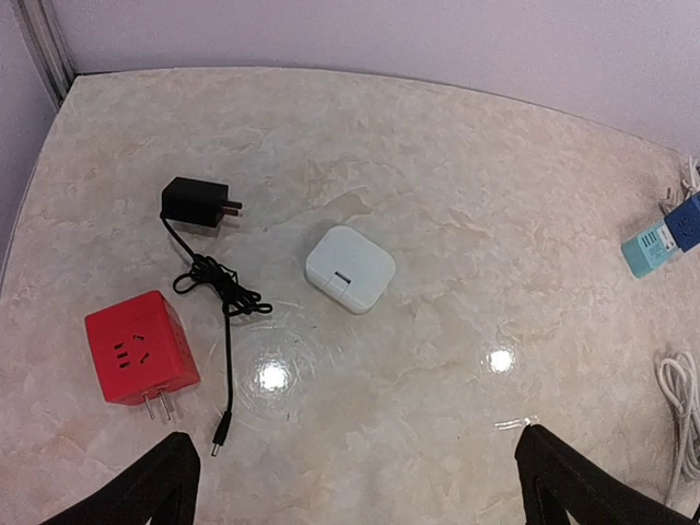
depth reading for the surface at (x=525, y=71) - 17.0 inches
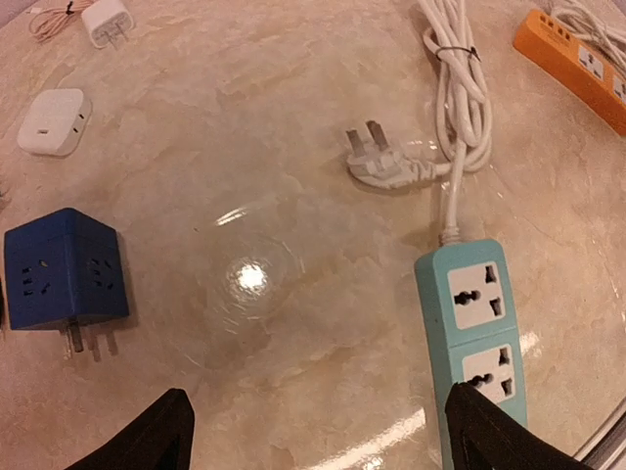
depth reading for the surface at (x=331, y=153) - 9.0 inches
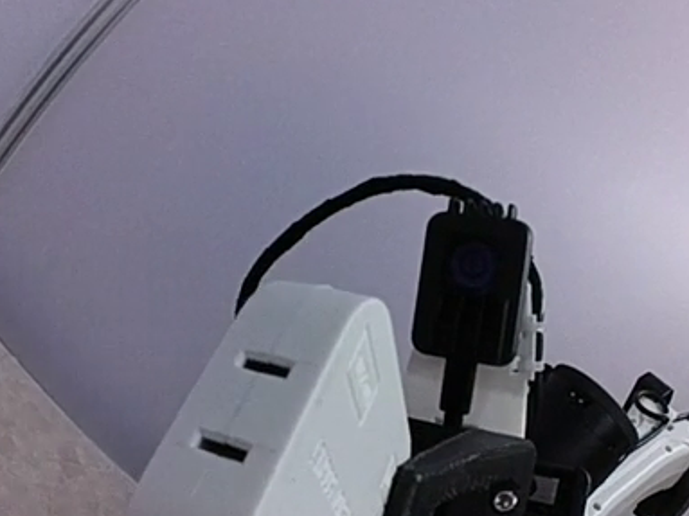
depth reading for the surface at (x=315, y=281) - 28.3 inches
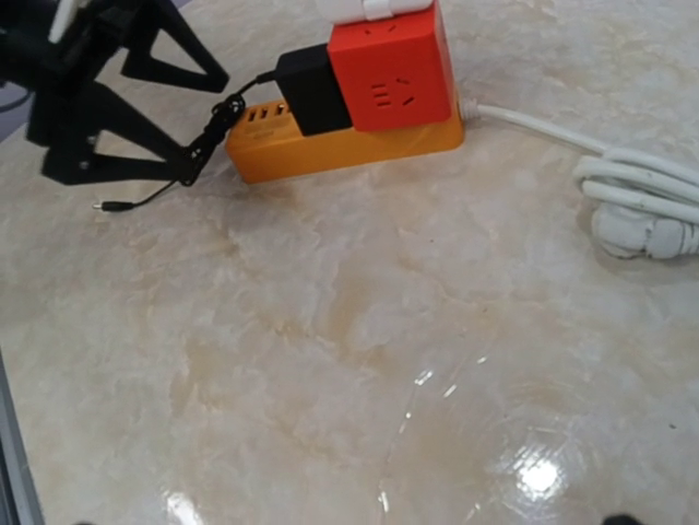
depth reading for the surface at (x=543, y=27) - 15.5 inches
